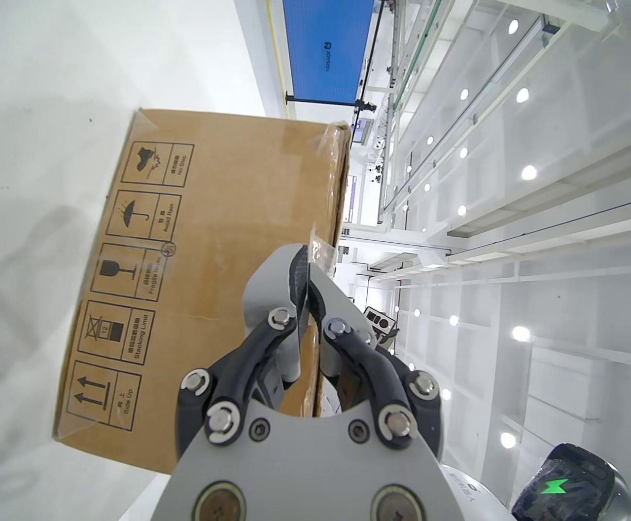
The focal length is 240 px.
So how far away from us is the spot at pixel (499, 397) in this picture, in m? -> 4.326 metres.
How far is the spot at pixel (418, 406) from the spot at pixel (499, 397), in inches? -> 242.8 inches.
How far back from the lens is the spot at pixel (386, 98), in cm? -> 593.8 centimetres.
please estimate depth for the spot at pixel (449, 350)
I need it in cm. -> 574.2 centimetres.
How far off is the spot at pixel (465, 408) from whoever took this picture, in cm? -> 496.1 centimetres.
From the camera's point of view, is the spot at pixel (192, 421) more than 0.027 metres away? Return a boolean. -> True
